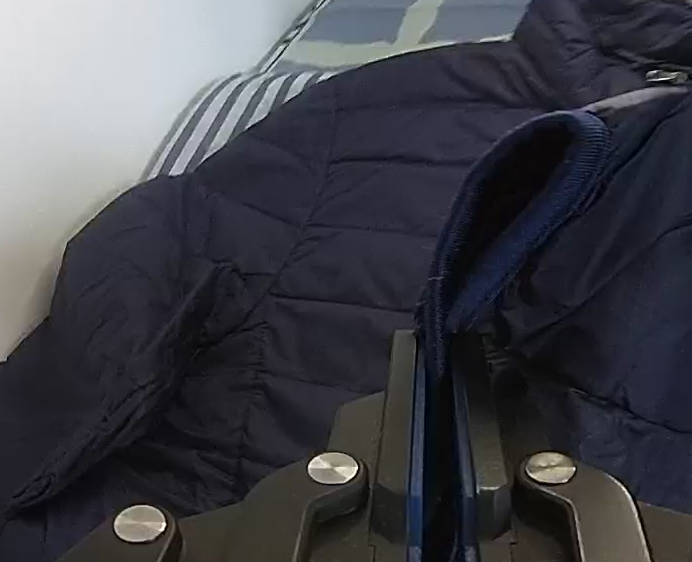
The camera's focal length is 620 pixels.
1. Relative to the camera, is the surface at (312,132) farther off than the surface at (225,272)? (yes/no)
Yes.
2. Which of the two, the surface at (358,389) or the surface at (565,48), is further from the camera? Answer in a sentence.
The surface at (565,48) is the farther one.
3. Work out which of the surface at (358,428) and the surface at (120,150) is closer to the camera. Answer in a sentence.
It looks like the surface at (358,428) is nearer.
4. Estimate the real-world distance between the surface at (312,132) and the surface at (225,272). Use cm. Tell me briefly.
Estimated: 13.7 cm.
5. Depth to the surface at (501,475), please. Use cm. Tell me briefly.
Somewhere near 7.6 cm.
